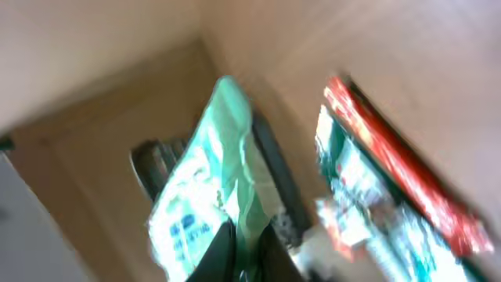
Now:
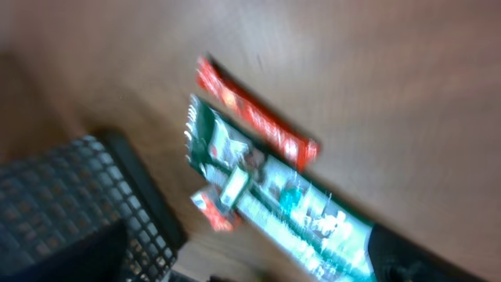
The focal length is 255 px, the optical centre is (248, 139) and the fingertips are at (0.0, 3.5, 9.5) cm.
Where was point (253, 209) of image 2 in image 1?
[382, 254]
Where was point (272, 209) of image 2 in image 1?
[403, 264]
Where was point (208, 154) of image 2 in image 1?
[335, 170]
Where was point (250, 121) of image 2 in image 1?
[385, 161]
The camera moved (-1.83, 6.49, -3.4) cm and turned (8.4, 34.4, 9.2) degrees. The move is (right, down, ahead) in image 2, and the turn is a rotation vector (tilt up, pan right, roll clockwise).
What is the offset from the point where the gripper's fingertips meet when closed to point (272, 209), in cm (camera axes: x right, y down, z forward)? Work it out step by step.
In image 1: (403, 264)
Lens distortion: small
Without the rotation = (403, 264) rotated by (-8.4, -34.4, -9.2) degrees = (257, 275)
Shift in y = 275 - 209 = 66 px
Pixels from centre = 275 - 139 = 136 px
Depth = (focal length * move down - pixels from centre * move ahead) / shift = (255 * 6.49 - 136 * (-3.4)) / 66 = (1654.95 - (-462.4)) / 66 = 2117.35 / 66 = 32.1 cm
Right of the camera = (x - centre x) * depth / focal length = (272 - 248) * 32.1 / 255 = 3.0 cm
Down from the camera = (y - centre y) * depth / focal length = (209 - 139) * 32.1 / 255 = 8.8 cm
From the fingertips = (right, down, depth) - fingertips = (3.0, 8.8, 32.1) - (0.0, 3.5, 9.5) = (3.0, 5.3, 22.6) cm
Would the fingertips close on that exact spot? no
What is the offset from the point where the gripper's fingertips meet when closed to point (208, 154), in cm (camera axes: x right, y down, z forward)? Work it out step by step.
In image 1: (335, 170)
Lens distortion: small
Without the rotation = (335, 170) rotated by (-8.4, -34.4, -9.2) degrees = (185, 207)
Shift in y = 207 - 154 = 53 px
Pixels from centre = 207 - 139 = 68 px
Depth = (focal length * move down - pixels from centre * move ahead) / shift = (255 * 6.49 - 68 * (-3.4)) / 53 = (1654.95 - (-231.2)) / 53 = 1886.15 / 53 = 35.6 cm
Right of the camera = (x - centre x) * depth / focal length = (208 - 248) * 35.6 / 255 = -5.6 cm
Down from the camera = (y - centre y) * depth / focal length = (154 - 139) * 35.6 / 255 = 2.1 cm
From the fingertips = (right, down, depth) - fingertips = (-5.6, 2.1, 35.6) - (0.0, 3.5, 9.5) = (-5.6, -1.4, 26.1) cm
Would the fingertips close on that exact spot? no
